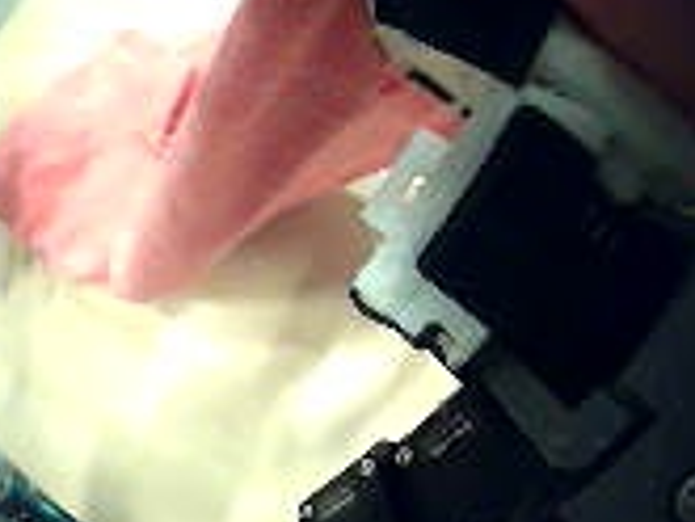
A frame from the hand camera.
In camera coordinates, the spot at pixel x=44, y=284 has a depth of twenty-six centimetres.
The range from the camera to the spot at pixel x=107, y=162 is twenty-seven centimetres.
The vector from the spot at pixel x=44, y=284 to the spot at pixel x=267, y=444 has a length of thirty-two centimetres.
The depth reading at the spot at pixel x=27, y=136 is twenty-four centimetres.
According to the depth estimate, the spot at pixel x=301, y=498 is twenty-six centimetres from the camera.
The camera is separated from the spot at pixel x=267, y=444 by twenty-seven centimetres.
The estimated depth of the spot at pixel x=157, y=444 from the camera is twenty-five centimetres.
